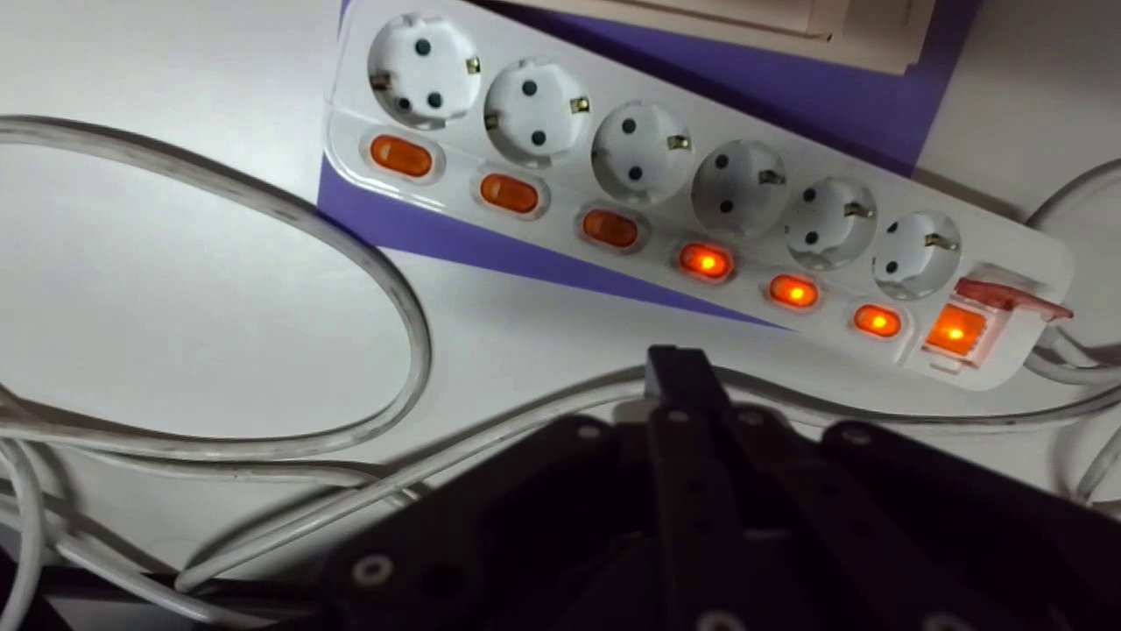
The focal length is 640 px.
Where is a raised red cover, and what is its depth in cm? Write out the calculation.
Pixel: (1011, 297)
Edges: (958, 284), (1070, 317)
Size in pixels = √((1070 - 958)² + (317 - 284)²) = 117 px
Real size ≈ 5.0 cm
Distance from the camera = focal length · real size / size in pixels = 640 · 5.0 / 117 = 27.4 cm
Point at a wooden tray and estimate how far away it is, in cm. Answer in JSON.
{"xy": [863, 32], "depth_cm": 24.7}
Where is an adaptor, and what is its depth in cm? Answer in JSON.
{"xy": [679, 209], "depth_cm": 25.3}
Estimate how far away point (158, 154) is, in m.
0.258
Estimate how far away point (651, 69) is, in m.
0.270
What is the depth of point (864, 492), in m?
0.097
